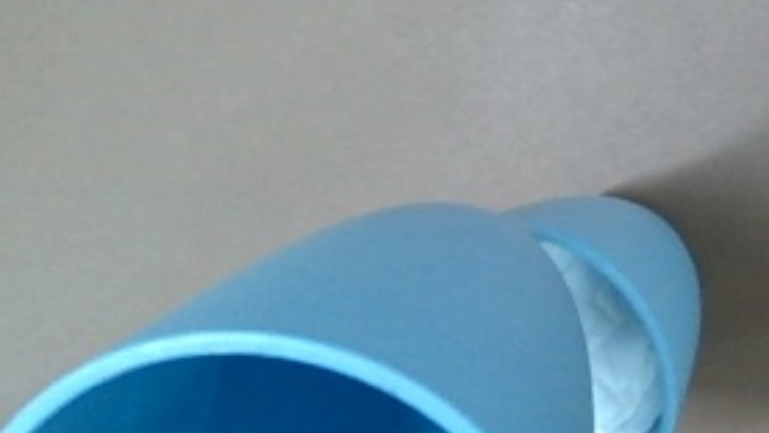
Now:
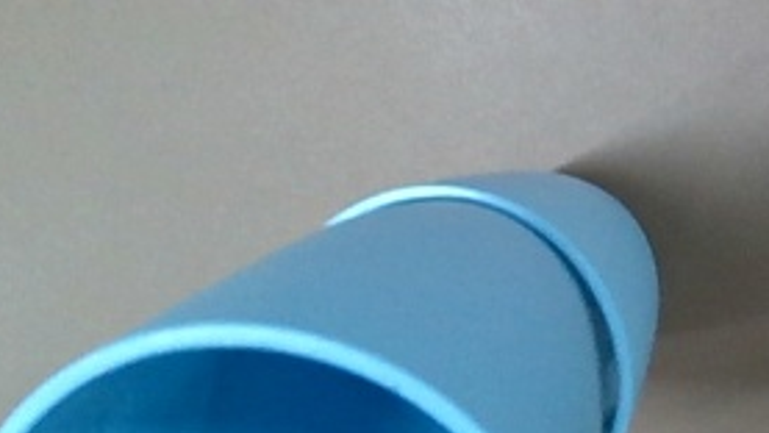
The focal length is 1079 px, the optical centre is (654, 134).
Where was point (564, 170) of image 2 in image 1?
[613, 192]
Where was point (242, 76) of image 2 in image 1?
[316, 103]
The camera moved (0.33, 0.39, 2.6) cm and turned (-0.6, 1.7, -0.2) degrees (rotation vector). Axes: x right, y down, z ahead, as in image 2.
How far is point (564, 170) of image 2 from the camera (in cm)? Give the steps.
Same point in image 1: (613, 192)
Lens distortion: small
Corrected for the turn = (613, 192) rotated by (0.6, -1.7, 0.2) degrees = (581, 181)
Shift in x = 581 − 564 = 17 px
Pixels from centre = 581 − 654 = -73 px
Depth = (focal length × move right − pixels from centre × move ahead) ÷ shift = (1079 × 0.33 − (-73) × 2.6) ÷ 17 = (356.07 − (-189.8)) ÷ 17 = 545.87 ÷ 17 = 32.1 cm
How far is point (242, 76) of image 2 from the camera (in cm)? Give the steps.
Same point in image 1: (316, 103)
Lens distortion: small
Corrected for the turn = (316, 103) rotated by (0.6, -1.7, 0.2) degrees = (281, 90)
Shift in x = 281 − 242 = 39 px
Pixels from centre = 281 − 654 = -373 px
Depth = (focal length × move right − pixels from centre × move ahead) ÷ shift = (1079 × 0.33 − (-373) × 2.6) ÷ 39 = (356.07 − (-969.8)) ÷ 39 = 1325.87 ÷ 39 = 34.0 cm
